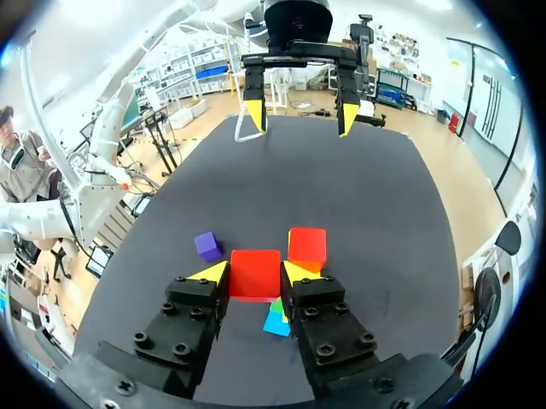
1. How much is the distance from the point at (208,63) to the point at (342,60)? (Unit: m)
Straight line: 4.715 m.
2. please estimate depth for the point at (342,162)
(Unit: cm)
About 37.9 cm from the camera.
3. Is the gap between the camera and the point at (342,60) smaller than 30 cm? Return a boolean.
True
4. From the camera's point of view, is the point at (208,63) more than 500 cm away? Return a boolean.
False
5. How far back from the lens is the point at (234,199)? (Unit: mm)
Estimated at 343 mm.
